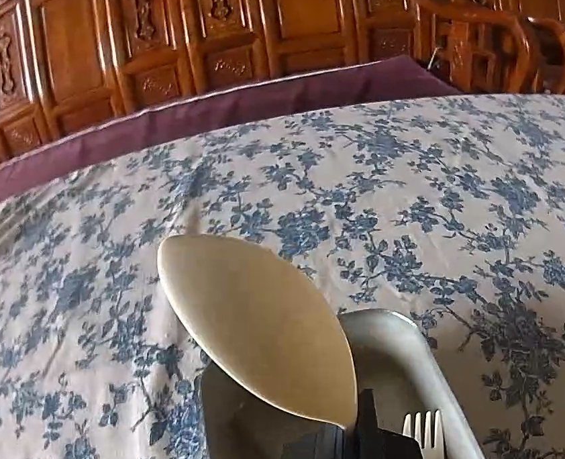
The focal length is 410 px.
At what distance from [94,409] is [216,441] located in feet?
0.42

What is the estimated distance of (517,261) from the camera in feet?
1.01

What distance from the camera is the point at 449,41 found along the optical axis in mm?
958

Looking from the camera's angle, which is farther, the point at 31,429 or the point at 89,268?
the point at 89,268

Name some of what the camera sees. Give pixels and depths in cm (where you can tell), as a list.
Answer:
- grey rectangular bin (456, 446): 17.0 cm
- cream spoon (256, 331): 11.0 cm
- white fork (423, 435)

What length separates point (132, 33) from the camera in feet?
3.52

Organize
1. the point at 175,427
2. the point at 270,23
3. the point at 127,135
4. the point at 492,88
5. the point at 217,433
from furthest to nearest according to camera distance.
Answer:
the point at 270,23, the point at 127,135, the point at 492,88, the point at 175,427, the point at 217,433

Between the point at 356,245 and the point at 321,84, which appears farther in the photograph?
the point at 321,84

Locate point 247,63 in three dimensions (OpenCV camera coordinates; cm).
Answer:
(-11.4, -49.1, 115.0)

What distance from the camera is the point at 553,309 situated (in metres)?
0.26

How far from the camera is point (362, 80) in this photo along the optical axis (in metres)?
1.04

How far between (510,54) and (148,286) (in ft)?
2.77

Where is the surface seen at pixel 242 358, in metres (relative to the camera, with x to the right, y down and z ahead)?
(-0.011, 0.033, 0.105)

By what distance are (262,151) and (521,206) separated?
0.31m

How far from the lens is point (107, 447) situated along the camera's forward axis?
235 millimetres

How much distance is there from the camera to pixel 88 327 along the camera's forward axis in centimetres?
32.7

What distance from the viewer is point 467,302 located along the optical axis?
11.20 inches

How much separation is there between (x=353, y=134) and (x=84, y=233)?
1.165 feet
